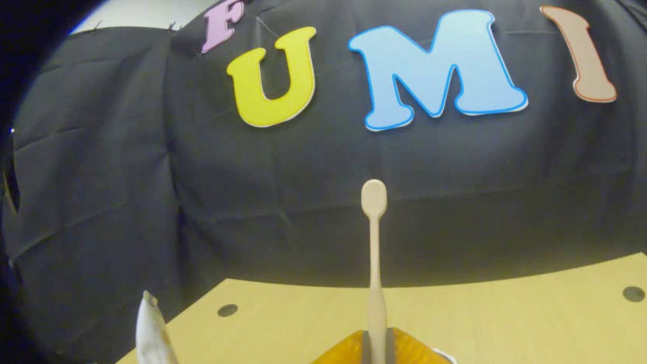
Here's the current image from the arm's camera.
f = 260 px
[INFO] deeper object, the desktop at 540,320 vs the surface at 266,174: the surface at 266,174
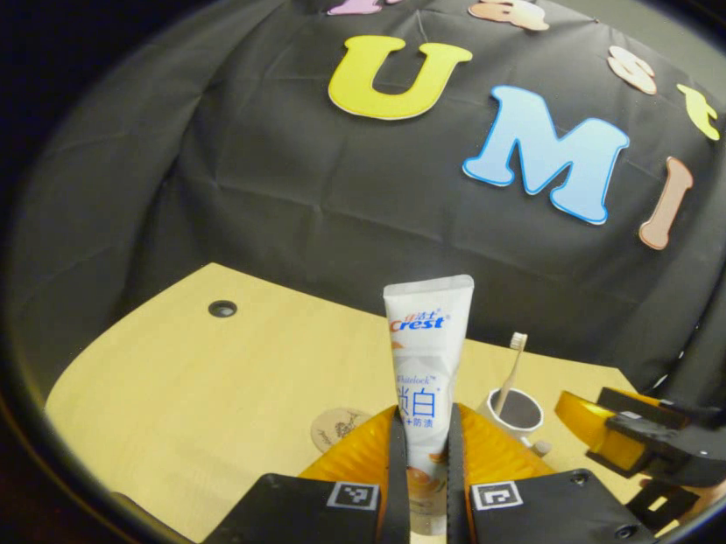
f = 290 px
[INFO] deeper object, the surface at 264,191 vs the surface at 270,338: the surface at 264,191
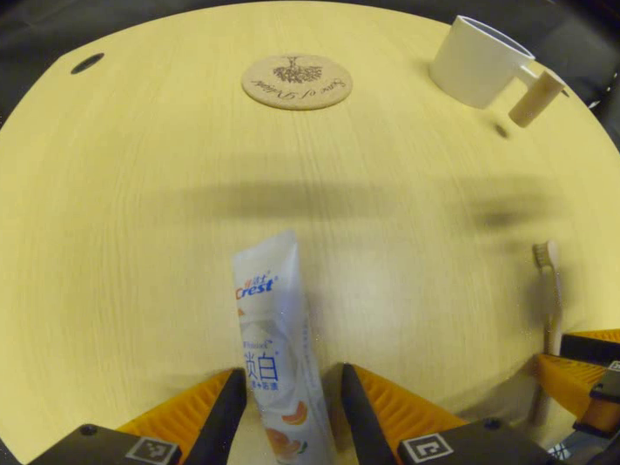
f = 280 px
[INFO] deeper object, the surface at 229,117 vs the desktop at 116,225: the surface at 229,117
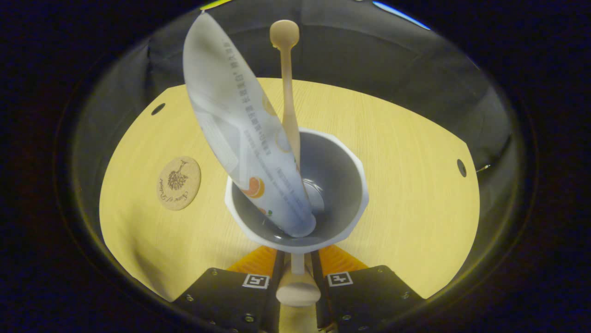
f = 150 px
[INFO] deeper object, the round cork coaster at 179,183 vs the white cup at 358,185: the round cork coaster
